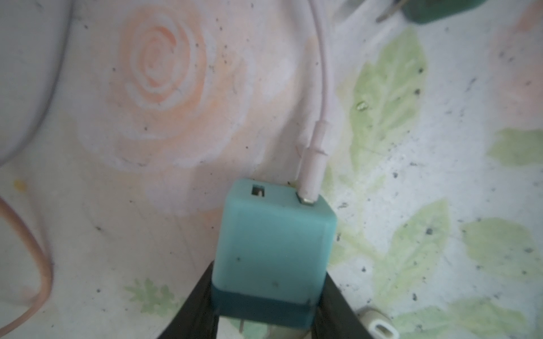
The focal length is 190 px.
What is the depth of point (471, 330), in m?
0.104
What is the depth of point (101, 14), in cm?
7.3
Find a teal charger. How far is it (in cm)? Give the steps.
Position in the image: (278, 233)
Edges: (217, 244), (327, 263)
Span in the image = √((327 - 217)² + (263 - 244)²) = 112 px
Real span ≈ 3.9 cm
Distance = focal length · real span / span in the image = 190 · 3.9 / 112 = 6.6 cm
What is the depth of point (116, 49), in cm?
7.6
